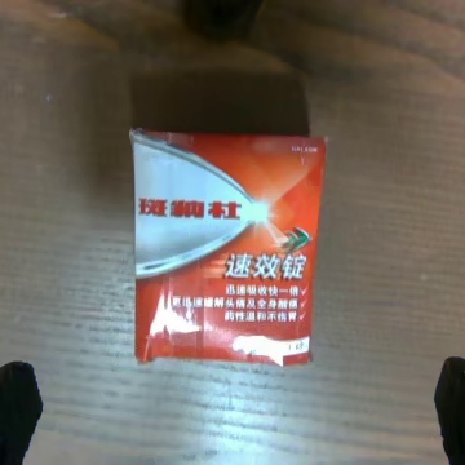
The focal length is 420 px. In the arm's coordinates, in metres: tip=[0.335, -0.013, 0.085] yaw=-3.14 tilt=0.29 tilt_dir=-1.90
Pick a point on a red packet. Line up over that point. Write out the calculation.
Red packet: pixel (227, 246)
Spot straight below the gripper: (209, 297)
Gap right in the image ≈ 0.007 m
Gap up in the image ≈ 0.019 m
Image right, in the arm's axes = (cos(yaw), sin(yaw)) = (cos(-3.14), sin(-3.14)) = (-1.000, -0.002)
Image up, in the arm's axes = (-sin(yaw), cos(yaw)) = (0.002, -1.000)
Move = gap right × image right + gap up × image up = 0.007 × (-1.000, -0.002) + 0.019 × (0.002, -1.000) = (-0.007, -0.019) m
Goal = tip + move = (0.335, -0.013) + (-0.007, -0.019) = (0.328, -0.032) m
Distance to move = √((-0.007)² + (-0.019)²) = 0.02025 m
Lined up already (within 0.02 m)? 0.02025 ≥ 0.02, so no
